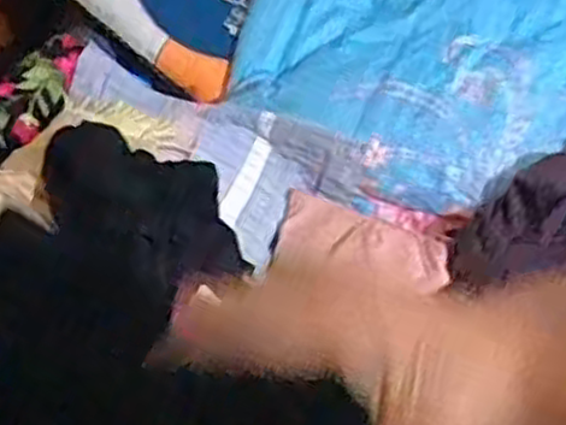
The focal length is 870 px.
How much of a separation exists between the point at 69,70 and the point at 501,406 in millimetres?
1075

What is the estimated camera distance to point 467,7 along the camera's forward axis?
4.070 feet

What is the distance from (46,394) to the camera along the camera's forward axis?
3.104 ft

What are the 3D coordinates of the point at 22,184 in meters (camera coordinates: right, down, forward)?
(-0.302, -0.032, 0.984)

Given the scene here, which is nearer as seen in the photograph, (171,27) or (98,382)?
(98,382)

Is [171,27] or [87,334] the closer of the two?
[87,334]

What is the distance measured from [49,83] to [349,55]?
0.426 meters

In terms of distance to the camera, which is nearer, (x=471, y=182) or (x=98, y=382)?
(x=98, y=382)

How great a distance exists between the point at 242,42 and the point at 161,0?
5.39 inches

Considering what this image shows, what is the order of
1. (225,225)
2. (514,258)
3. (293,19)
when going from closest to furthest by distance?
(225,225) → (514,258) → (293,19)

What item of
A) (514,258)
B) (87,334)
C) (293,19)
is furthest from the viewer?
(293,19)

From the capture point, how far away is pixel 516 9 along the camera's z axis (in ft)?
4.099

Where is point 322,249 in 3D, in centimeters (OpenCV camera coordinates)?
(4.9, 4.8, 113.9)

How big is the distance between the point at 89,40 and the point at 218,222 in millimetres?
387

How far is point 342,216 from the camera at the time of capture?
116.0cm

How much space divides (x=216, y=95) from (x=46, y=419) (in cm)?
55.3

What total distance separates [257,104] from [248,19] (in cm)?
15.7

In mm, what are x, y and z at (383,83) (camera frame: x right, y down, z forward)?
(135, -176, 1214)

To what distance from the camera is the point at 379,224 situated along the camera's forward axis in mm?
1156

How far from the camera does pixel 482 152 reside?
3.836 ft

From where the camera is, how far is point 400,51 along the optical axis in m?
1.241

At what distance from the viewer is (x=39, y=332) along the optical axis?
94.0 centimetres

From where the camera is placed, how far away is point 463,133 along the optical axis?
1182 mm
